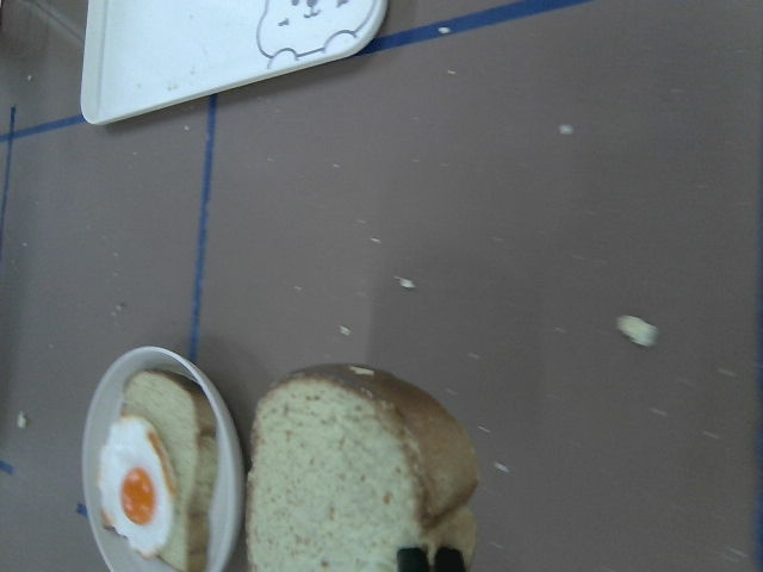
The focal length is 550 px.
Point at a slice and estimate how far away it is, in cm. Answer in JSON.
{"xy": [364, 471], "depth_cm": 15.0}
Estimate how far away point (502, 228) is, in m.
0.312
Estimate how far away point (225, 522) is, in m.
0.393
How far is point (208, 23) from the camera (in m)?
0.473
